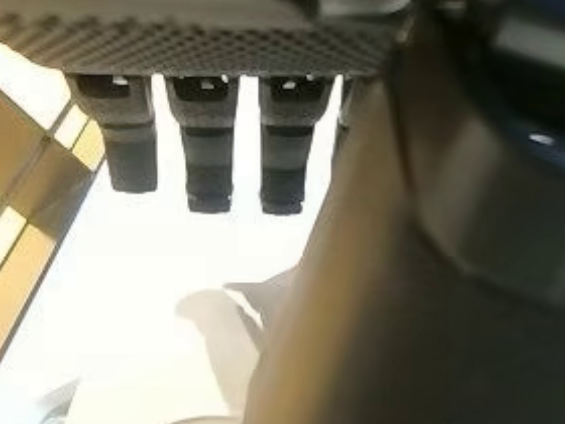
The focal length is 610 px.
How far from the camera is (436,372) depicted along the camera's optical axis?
0.06 metres

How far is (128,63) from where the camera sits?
0.282ft

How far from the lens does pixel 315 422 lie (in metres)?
0.07

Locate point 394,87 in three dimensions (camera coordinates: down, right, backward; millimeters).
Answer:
(-11, 10, -56)

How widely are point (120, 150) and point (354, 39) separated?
0.09 meters

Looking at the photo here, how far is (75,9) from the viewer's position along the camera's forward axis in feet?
0.23

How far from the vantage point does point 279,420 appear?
7.6 cm

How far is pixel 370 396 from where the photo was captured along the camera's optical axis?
0.07 m

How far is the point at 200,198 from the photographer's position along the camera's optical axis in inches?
7.06

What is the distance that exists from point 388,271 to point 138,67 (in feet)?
0.16

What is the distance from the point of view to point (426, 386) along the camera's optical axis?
0.06m

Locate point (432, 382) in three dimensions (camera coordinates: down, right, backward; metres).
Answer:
(0.018, 0.015, -0.062)

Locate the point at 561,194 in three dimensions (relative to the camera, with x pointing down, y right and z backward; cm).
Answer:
(-0.1, 2.2, -4.9)

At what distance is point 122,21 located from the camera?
2.93 inches
